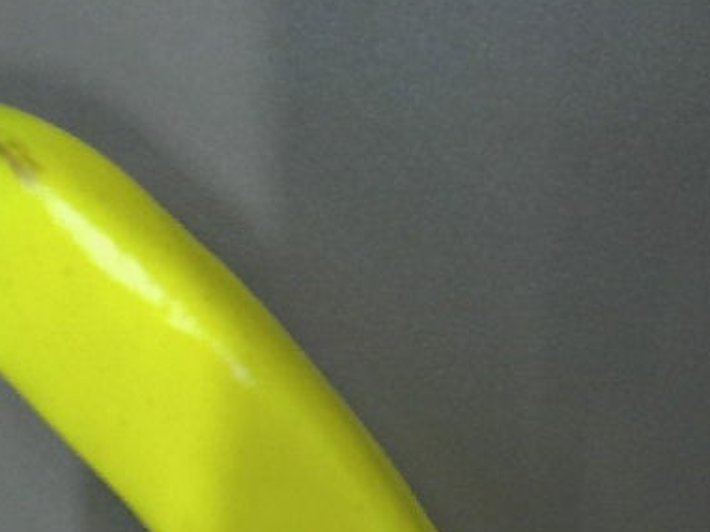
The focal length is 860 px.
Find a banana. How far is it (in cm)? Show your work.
Location: (107, 314)
Edge pixels: (124, 500), (305, 358)
Size in pixels = √((305 − 124)² + (500 − 358)²) = 230 px
True size ≈ 3.6 cm
Distance from the camera = focal length × true size / size in pixels = 860 × 3.6 / 230 = 13.5 cm
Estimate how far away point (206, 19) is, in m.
0.164
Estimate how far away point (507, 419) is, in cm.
16.3
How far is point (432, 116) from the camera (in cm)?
16.1
